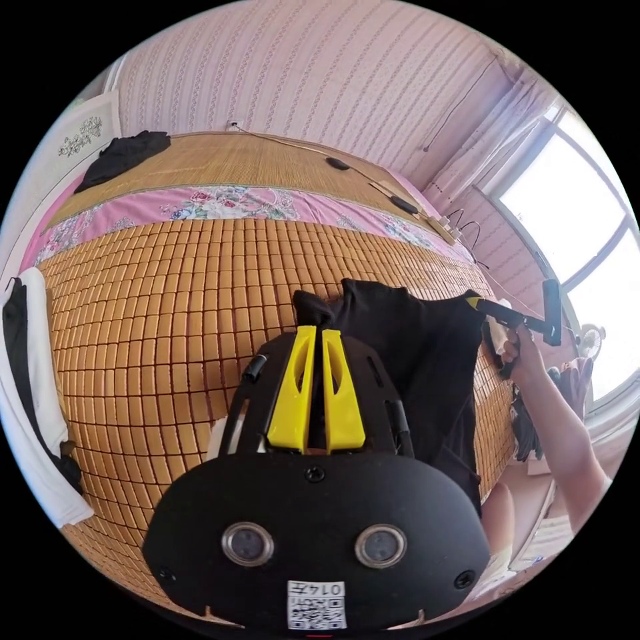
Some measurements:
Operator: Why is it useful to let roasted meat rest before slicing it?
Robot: Resting helps the meat hold on to its juices when it is cut.
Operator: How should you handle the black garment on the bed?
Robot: Pinch the fabric gently by an edge and move it slowly so it doesn't bunch up or snag.
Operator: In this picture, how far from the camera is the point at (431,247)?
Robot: 69 cm.
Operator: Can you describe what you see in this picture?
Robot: A gripper is over a bed covered with a tiled mat, where a black garment is spread out and a person's hand holds another gripper at its far side, near a bright window.
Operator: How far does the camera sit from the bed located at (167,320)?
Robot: 23 cm.
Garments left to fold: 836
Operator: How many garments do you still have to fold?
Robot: There are 836 garments left to fold.
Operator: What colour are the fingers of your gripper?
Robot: They are yellow.
